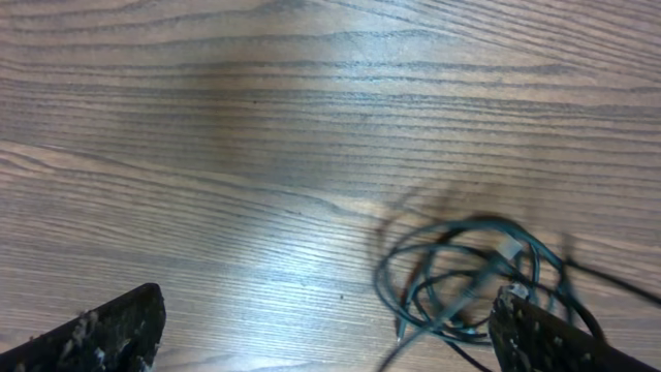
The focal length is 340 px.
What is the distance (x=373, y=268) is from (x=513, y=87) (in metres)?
0.17

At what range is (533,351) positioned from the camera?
0.08m

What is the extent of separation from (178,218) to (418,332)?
0.23 m

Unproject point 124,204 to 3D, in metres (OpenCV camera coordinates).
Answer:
(-0.147, 0.012, 0.237)

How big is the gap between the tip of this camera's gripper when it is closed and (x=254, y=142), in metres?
0.16

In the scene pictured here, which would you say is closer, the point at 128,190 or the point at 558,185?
the point at 128,190

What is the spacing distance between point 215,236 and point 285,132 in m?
0.10

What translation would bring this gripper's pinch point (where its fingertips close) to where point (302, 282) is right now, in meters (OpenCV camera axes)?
(-0.023, 0.044, 0.176)

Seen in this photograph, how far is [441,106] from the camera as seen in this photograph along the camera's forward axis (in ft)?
0.75

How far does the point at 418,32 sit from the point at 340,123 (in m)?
0.08

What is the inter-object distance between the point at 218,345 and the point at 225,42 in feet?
0.80

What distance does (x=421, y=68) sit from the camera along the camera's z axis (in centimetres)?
22.0

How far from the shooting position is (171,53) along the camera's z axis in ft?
0.67

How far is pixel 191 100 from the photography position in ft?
0.71

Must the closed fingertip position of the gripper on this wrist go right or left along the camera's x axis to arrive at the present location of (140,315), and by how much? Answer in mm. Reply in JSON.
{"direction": "left", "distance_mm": 47}

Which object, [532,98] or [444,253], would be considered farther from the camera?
[444,253]

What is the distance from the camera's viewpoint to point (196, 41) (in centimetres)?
20.4

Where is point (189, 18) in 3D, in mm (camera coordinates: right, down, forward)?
(-85, -101, 200)

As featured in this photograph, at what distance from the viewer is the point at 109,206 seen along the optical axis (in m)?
0.24

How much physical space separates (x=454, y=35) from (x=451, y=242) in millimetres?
153

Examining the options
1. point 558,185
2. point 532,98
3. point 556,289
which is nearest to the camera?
point 532,98

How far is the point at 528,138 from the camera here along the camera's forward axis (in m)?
0.24

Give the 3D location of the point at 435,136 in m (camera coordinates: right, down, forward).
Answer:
(0.073, -0.035, 0.237)

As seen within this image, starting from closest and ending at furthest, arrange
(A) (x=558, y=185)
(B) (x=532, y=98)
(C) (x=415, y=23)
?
(C) (x=415, y=23), (B) (x=532, y=98), (A) (x=558, y=185)

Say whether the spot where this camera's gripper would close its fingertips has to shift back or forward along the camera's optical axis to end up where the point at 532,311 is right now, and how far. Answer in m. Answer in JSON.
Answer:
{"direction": "back", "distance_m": 0.017}

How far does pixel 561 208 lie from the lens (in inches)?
10.43

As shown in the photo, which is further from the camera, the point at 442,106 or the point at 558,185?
the point at 558,185
